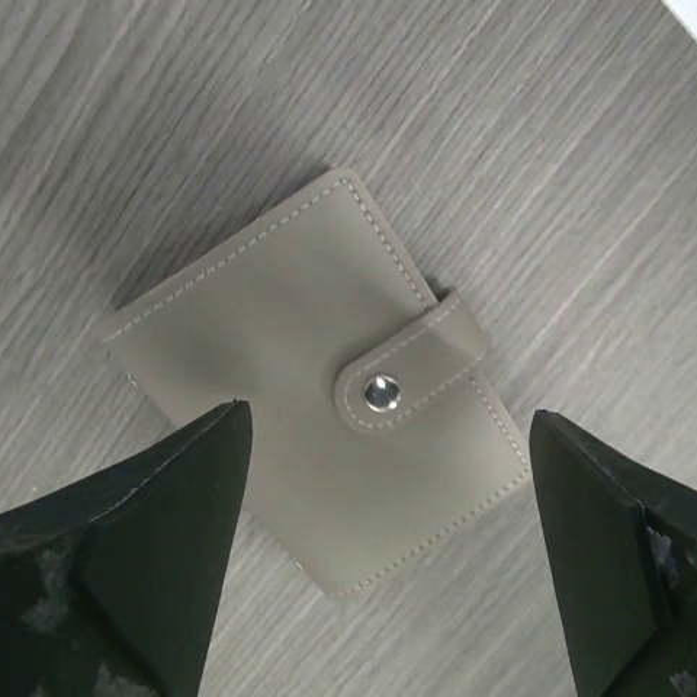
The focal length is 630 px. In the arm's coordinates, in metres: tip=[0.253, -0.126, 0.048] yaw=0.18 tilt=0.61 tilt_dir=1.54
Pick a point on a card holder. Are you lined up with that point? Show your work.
Card holder: at (301, 325)
Going straight down, the gripper lands at: (375, 393)
Offset right in the picture ~ -0.019 m
Offset up in the picture ~ 0.018 m
Picture right, in the arm's axes = (cos(yaw), sin(yaw)) = (cos(0.18), sin(0.18)) = (0.984, 0.179)
Picture up, in the arm's axes = (-sin(yaw), cos(yaw)) = (-0.179, 0.984)
Move = offset right * picture right + offset up * picture up = -0.019 * (0.984, 0.179) + 0.018 * (-0.179, 0.984) = (-0.022, 0.014) m
Goal = tip + move = (0.253, -0.126) + (-0.022, 0.014) = (0.231, -0.112) m
Length of the move = sqrt((-0.022)**2 + 0.014**2) = 0.026 m
Lined up (within 0.02 m)? 0.026 >= 0.02, so no
